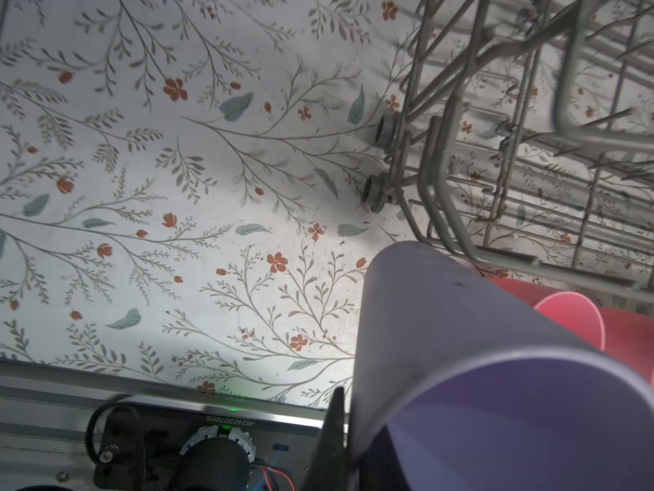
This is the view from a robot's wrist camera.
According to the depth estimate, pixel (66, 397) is 263 mm from the camera.
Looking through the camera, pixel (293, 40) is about 254 mm away.
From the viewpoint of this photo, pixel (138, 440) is 268 mm away.
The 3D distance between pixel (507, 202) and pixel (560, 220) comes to 73 mm.
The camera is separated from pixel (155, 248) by 259 mm.
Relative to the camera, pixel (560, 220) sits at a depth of 294 mm.
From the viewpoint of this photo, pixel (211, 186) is 259 mm away.
